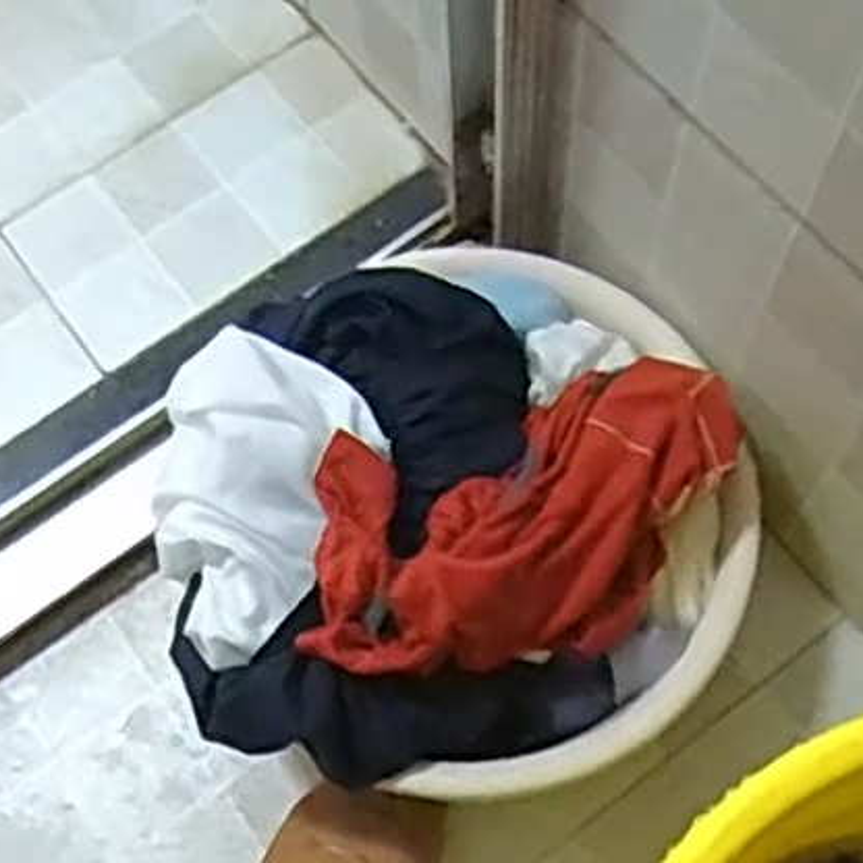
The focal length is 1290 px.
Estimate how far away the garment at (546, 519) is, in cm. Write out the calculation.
Opposite edges: (313, 558), (739, 452)
Real size ≈ 22.8 cm
Size in the image = √((739 - 313)² + (558 - 452)²) = 439 px
Distance = focal length · real size / size in the image = 1290 · 22.8 / 439 = 67.0 cm
